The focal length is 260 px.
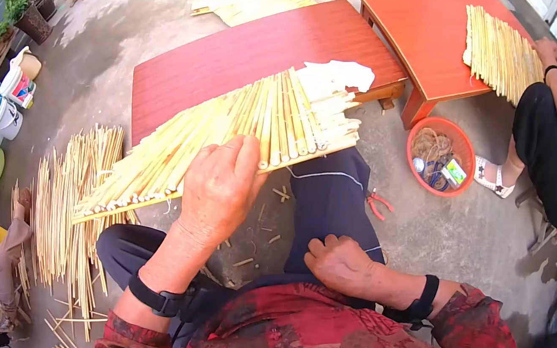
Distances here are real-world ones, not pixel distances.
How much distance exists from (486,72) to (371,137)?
48.5 centimetres

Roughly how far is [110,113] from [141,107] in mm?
476

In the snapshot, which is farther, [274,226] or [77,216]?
[274,226]

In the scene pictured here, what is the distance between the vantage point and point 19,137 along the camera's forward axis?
3.954ft

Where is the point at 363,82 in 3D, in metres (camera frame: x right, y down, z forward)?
(0.253, -0.260, 0.694)

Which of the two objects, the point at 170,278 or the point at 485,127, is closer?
the point at 170,278

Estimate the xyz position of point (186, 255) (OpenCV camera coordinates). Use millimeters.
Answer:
(-96, 89, 256)

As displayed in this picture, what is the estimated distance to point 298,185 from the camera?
478 mm

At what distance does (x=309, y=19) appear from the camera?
78.9 centimetres

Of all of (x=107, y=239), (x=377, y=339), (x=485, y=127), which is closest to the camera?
(x=377, y=339)

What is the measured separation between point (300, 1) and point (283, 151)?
44.70 inches

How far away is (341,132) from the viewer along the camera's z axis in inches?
11.58

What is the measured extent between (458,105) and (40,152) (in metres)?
2.20

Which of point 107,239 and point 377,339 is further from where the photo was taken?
point 107,239

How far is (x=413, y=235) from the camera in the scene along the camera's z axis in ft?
2.45

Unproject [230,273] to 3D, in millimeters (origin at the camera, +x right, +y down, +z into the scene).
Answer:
(-150, 324, 785)

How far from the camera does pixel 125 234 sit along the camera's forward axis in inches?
16.20

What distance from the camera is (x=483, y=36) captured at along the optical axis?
62.3 cm

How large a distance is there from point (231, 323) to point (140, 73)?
3.007 ft

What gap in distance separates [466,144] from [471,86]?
21.1 centimetres

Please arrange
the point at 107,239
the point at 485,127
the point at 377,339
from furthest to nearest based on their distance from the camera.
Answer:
the point at 485,127 → the point at 107,239 → the point at 377,339

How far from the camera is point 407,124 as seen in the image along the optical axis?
0.84m

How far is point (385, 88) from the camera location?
728mm
